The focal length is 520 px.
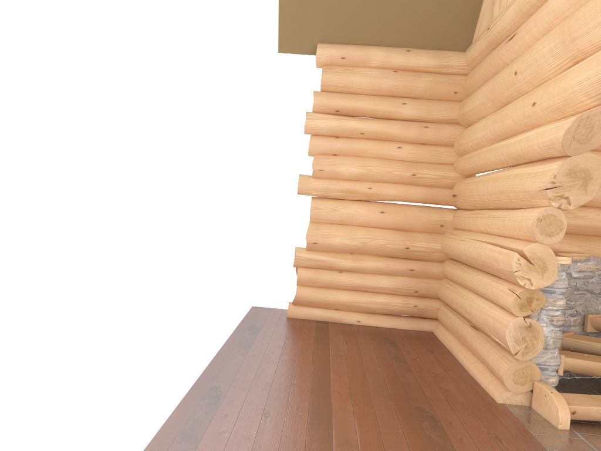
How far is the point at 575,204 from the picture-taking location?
4822 mm

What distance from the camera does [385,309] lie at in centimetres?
825

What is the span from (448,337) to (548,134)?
3662 mm

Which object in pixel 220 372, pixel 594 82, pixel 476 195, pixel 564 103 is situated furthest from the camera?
pixel 476 195

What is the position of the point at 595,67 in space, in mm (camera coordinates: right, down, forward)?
(2190, -1174, 3864)

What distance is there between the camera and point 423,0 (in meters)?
7.64

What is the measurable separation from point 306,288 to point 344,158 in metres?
2.16

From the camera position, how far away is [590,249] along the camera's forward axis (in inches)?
247

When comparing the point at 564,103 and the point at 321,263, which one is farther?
the point at 321,263

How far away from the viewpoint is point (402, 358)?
6.52 m

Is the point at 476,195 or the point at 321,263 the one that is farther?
the point at 321,263

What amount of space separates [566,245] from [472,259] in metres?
1.12

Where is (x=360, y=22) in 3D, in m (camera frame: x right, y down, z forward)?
(0.92, -3.10, 7.93)

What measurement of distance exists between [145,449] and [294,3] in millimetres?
6531

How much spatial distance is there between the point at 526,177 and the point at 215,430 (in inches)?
150

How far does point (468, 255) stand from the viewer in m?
6.52

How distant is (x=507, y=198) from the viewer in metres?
5.82

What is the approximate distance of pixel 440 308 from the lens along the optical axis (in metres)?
8.19

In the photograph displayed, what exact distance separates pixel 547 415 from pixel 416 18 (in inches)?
226

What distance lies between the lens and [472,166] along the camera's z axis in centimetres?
721

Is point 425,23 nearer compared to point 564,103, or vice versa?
point 564,103

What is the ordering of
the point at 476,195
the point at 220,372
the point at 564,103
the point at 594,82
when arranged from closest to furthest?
the point at 594,82
the point at 564,103
the point at 220,372
the point at 476,195

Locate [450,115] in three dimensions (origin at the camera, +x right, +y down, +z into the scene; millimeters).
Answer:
(2315, -1690, 8035)
